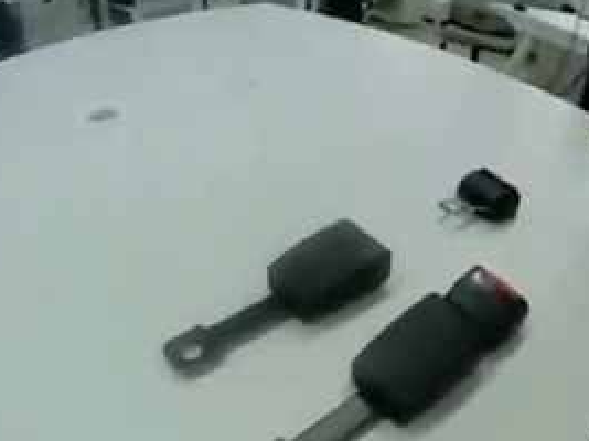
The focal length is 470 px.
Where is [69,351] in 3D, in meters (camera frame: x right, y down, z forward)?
(-0.135, 0.077, 0.251)

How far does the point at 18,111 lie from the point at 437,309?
57.9cm

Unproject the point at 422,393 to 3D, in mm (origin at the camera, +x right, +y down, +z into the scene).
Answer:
(70, 92, 234)

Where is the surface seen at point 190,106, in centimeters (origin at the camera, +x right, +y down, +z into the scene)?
(-12.5, -14.1, 55.5)

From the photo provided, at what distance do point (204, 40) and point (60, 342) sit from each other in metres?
0.69

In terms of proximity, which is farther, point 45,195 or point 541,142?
point 541,142

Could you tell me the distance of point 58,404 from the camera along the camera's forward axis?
0.728 feet

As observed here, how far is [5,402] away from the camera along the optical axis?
0.22 metres

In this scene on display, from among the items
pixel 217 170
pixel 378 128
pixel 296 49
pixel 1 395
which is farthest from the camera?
pixel 296 49

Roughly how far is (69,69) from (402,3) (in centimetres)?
411.1

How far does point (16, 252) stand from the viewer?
0.32m

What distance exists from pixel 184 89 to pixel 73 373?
0.45 metres

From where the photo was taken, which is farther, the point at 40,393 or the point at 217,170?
the point at 217,170

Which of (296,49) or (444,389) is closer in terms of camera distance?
(444,389)

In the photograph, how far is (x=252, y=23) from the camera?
0.95 m

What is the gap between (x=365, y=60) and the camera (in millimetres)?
763

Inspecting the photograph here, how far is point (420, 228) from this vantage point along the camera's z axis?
378mm

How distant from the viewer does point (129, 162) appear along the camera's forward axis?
43.7cm

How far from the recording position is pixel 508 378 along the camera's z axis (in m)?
0.26

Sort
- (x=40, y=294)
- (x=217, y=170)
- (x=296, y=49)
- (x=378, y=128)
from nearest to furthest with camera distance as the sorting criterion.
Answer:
(x=40, y=294), (x=217, y=170), (x=378, y=128), (x=296, y=49)

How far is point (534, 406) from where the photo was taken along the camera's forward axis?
0.795 ft

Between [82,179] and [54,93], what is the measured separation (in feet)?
0.94

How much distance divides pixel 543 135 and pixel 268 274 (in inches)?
19.25
